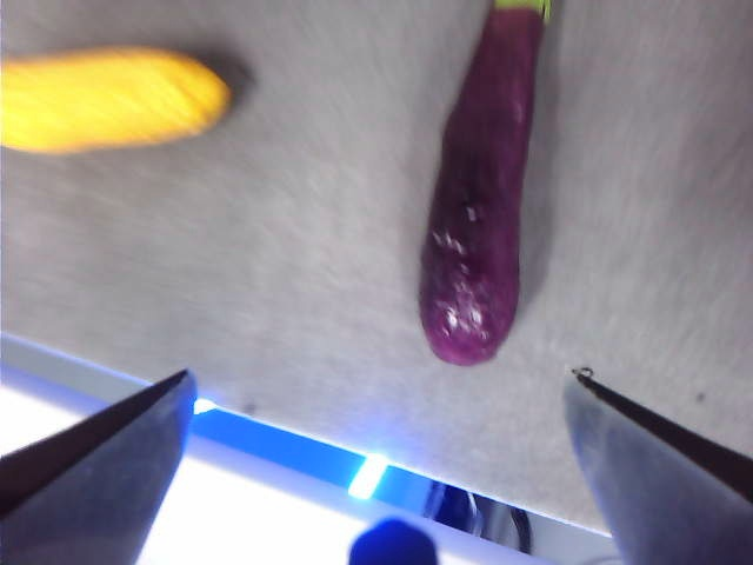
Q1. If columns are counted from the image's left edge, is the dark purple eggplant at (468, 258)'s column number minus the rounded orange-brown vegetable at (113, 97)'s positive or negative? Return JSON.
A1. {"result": "positive"}

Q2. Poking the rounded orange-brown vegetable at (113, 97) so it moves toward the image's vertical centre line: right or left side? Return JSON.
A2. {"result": "left"}

